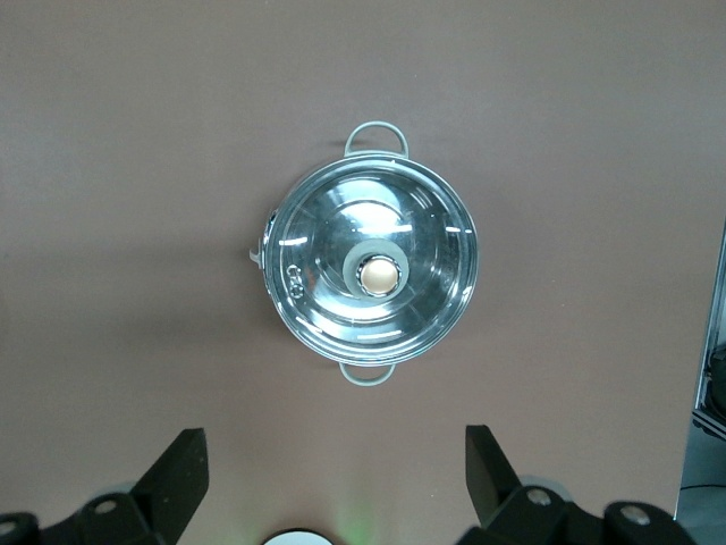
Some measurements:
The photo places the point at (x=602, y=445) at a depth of 72.4 centimetres.
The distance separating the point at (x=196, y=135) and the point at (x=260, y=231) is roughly 14.6 centimetres.
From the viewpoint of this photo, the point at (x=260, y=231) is 59.9 centimetres away.
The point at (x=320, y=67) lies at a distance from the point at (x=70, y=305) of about 46.4 centimetres.
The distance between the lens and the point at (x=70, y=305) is 59.5 centimetres.
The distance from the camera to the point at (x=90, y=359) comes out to 61.3 centimetres.
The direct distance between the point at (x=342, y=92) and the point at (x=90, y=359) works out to 50.6 centimetres.
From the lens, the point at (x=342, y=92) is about 57.0 centimetres away.
